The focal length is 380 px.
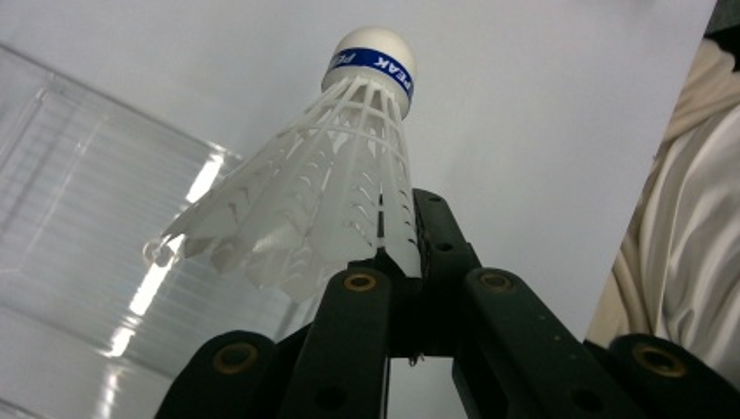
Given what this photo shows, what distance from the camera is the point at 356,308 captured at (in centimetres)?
6.7

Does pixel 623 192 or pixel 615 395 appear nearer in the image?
pixel 615 395

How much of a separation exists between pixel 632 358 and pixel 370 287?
44 millimetres

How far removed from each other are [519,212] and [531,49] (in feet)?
0.435

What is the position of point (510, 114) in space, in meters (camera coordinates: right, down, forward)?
(0.111, -0.076, 0.299)

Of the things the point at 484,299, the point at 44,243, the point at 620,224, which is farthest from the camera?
the point at 620,224

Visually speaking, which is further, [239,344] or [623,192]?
[623,192]

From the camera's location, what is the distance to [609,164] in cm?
30.4

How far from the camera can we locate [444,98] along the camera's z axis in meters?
0.294

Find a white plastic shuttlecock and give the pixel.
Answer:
[327,185]

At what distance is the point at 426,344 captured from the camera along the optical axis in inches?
3.26

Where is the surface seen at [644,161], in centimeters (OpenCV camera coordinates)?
(22.4, -3.9, 30.6)

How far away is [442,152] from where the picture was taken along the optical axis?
11.45 inches

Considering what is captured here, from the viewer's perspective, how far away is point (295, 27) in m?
0.287

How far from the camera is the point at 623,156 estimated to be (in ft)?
1.001

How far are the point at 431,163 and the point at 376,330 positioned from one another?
239mm

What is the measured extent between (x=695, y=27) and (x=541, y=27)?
0.445 feet

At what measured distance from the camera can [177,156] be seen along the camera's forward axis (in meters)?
0.271
